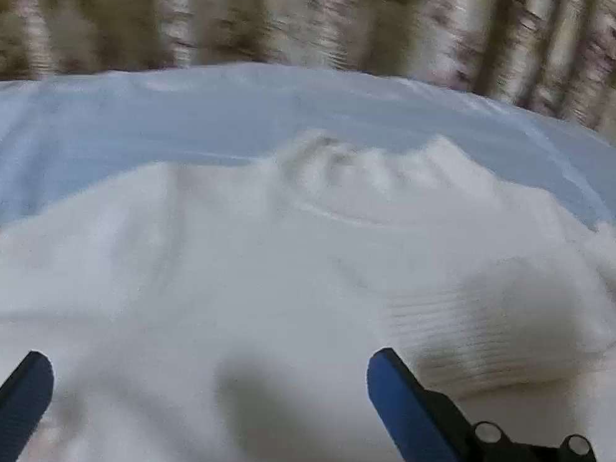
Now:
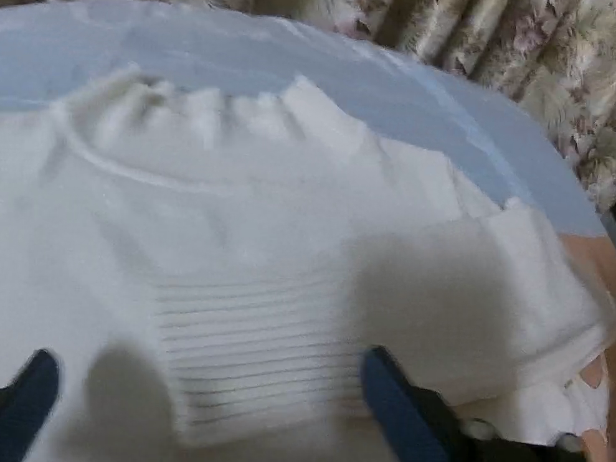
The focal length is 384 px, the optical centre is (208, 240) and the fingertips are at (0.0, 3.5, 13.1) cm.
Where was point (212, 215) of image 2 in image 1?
[401, 248]
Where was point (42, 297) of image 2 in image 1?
[290, 314]
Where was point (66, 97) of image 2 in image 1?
[272, 155]
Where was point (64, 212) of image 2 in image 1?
[295, 247]
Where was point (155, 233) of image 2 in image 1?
[366, 262]
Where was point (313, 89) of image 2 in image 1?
[449, 145]
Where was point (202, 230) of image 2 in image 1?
[397, 260]
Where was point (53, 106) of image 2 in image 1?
[259, 162]
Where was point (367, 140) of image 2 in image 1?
[492, 184]
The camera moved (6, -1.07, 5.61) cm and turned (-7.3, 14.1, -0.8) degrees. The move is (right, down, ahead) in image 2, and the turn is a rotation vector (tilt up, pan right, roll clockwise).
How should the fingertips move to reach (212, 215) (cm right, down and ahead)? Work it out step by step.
Match in image 1: (401, 248)
Lens distortion: too large to triangulate
Estimated depth ≈ 17.4 cm
Right of the camera = (x - centre x) · depth / focal length = (212 - 208) · 17.4 / 384 = 0.2 cm
Down from the camera = (y - centre y) · depth / focal length = (215 - 240) · 17.4 / 384 = -1.1 cm
From the fingertips = (right, down, depth) - fingertips = (0.2, -1.1, 17.4) - (0.0, 3.5, 13.1) = (0.2, -4.6, 4.3) cm
Between the fingers? no
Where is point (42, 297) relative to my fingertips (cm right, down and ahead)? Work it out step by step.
Match in image 1: (290, 314)
Lens distortion: too large to triangulate
Estimated depth ≈ 13.8 cm
Right of the camera ≈ -6.4 cm
Down from the camera ≈ 2.2 cm
From the fingertips = (right, down, depth) - fingertips = (-6.4, 2.2, 13.8) - (0.0, 3.5, 13.1) = (-6.4, -1.3, 0.7) cm
Between the fingers? no
